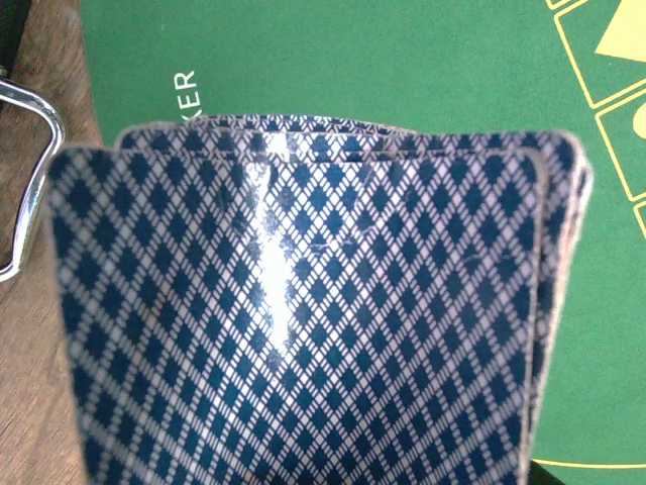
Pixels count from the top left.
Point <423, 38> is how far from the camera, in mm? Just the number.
172
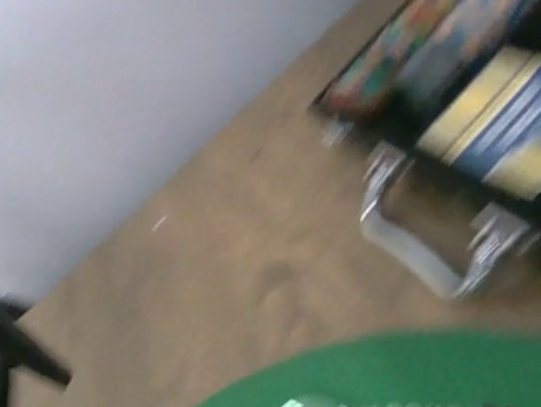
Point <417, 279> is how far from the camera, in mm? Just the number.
369
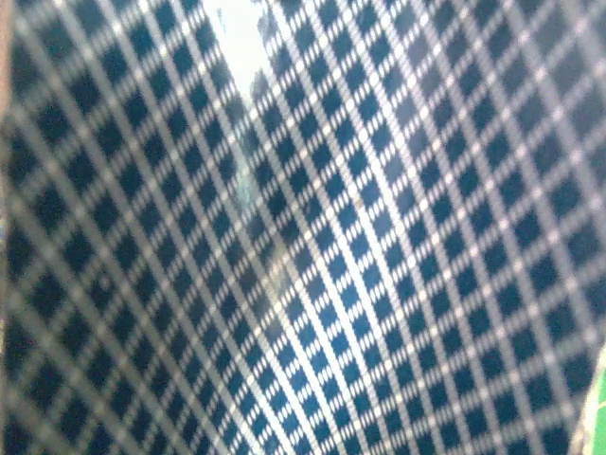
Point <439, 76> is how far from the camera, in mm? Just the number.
37
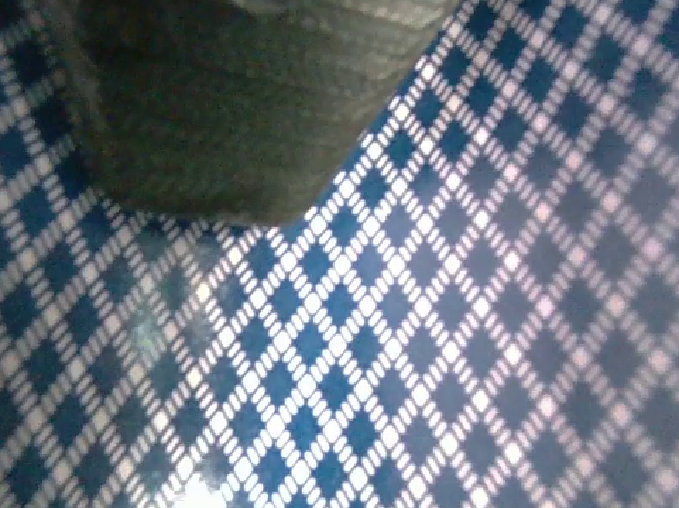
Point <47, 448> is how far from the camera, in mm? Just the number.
28
